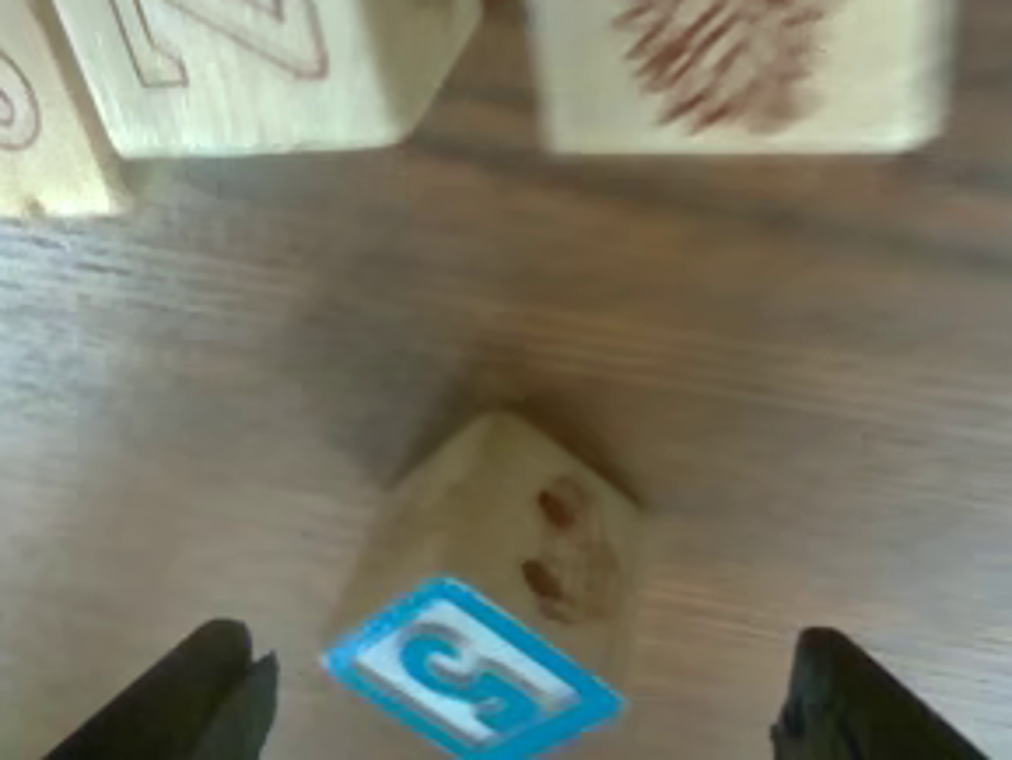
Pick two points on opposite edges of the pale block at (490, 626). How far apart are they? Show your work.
True span ~ 4.0 cm
Endpoints: (421, 730), (592, 474)
Apparent span = sqrt((592 - 421)**2 + (730 - 474)**2) = 308 px
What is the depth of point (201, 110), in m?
0.10
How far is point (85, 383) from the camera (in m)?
0.17
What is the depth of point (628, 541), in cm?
15.4
